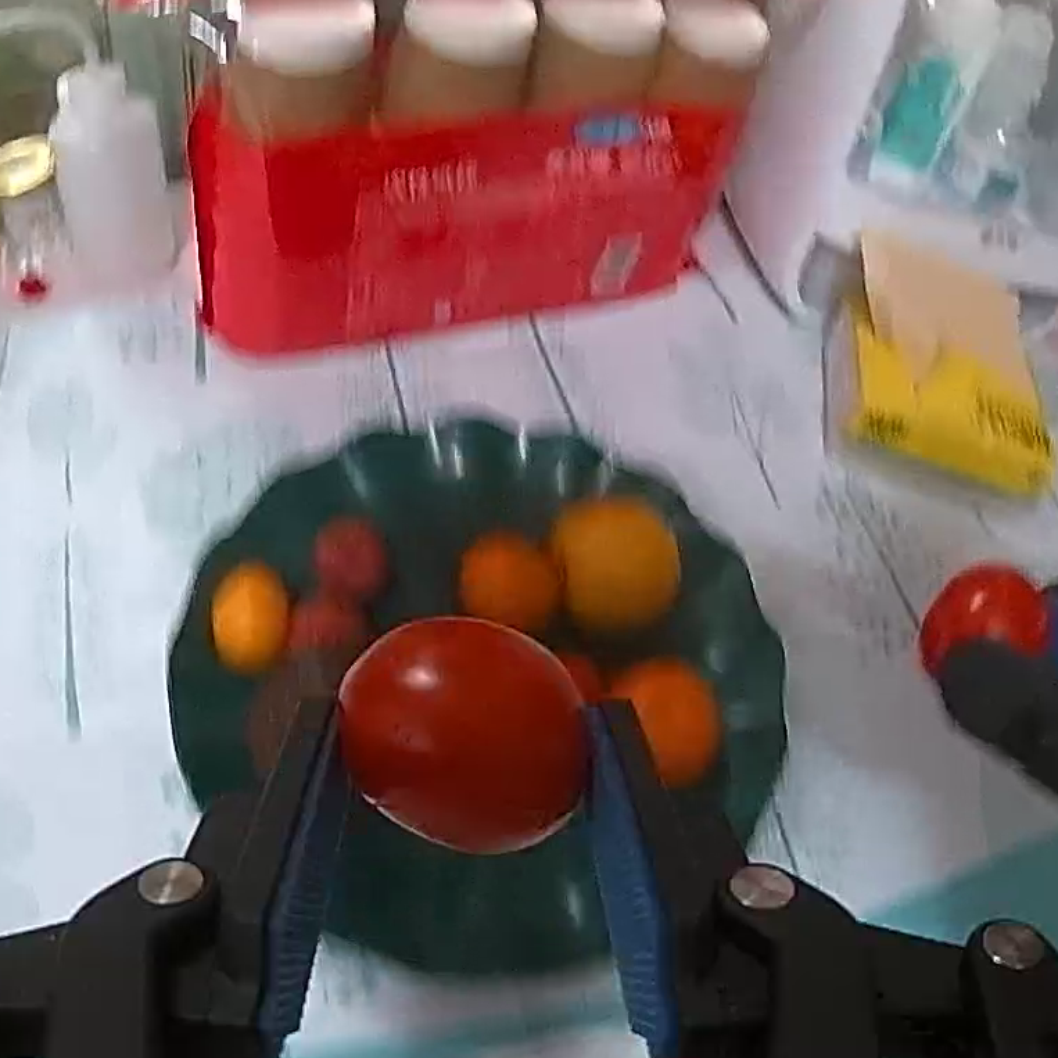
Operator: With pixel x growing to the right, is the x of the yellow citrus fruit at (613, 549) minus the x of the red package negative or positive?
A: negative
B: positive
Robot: B
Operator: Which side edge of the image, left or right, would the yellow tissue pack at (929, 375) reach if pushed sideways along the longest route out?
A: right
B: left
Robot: B
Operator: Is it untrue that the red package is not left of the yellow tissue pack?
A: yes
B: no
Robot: A
